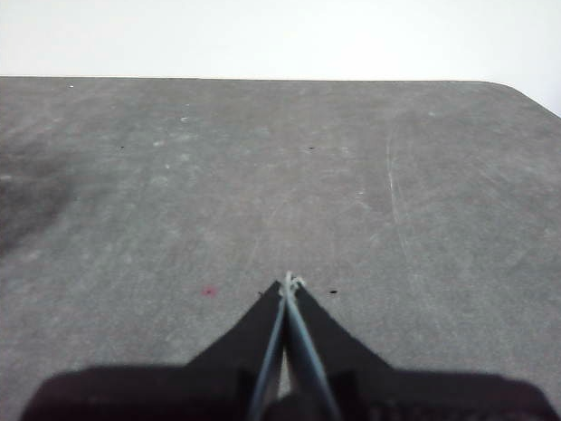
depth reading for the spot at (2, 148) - 19.1 inches
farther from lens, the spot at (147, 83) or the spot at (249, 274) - The spot at (147, 83)
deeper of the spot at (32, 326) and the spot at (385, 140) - The spot at (385, 140)
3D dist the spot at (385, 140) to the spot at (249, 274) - 11.6 inches
